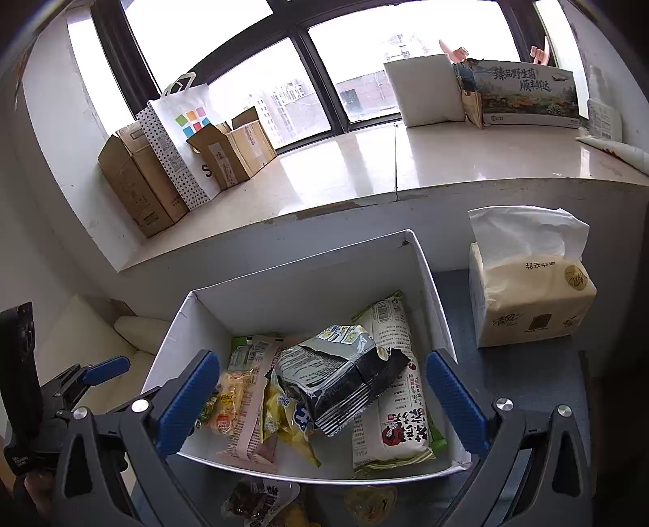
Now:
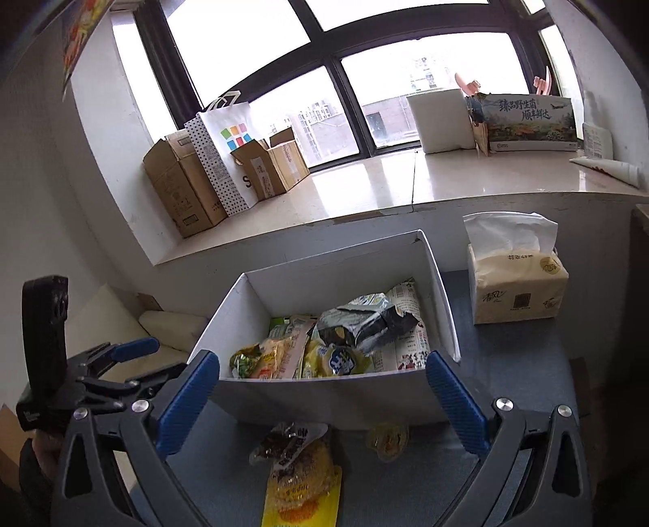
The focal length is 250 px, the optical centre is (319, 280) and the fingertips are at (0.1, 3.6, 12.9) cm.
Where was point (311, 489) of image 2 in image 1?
out of view
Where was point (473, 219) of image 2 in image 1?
[482, 215]
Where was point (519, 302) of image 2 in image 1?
[536, 324]
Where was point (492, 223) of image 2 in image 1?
[507, 221]
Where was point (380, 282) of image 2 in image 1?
[360, 294]
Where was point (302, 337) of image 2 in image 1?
[264, 371]
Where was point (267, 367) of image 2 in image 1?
[224, 412]
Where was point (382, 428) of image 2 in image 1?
[365, 496]
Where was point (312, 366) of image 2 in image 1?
[274, 416]
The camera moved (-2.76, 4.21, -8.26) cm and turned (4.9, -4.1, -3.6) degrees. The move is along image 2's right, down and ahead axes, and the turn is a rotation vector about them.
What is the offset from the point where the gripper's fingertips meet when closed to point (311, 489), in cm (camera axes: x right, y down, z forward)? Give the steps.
In image 1: out of view, so can't triangulate
Estimated depth ≈ 17.3 cm
Right of the camera ≈ -0.8 cm
Down from the camera ≈ 19.6 cm
From the fingertips = (right, down, depth) - fingertips = (-0.8, 19.6, 17.3) - (0.1, 3.6, 12.9) = (-0.9, 16.0, 4.4) cm
Between the fingers? no
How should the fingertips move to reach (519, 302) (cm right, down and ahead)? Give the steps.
In image 1: (536, 324)
Lens distortion: too large to triangulate
Estimated depth ≈ 23.5 cm
Right of the camera ≈ 24.6 cm
Down from the camera ≈ 2.7 cm
From the fingertips = (right, down, depth) - fingertips = (24.6, 2.7, 23.5) - (0.1, 3.6, 12.9) = (24.5, -0.9, 10.6) cm
Between the fingers? no
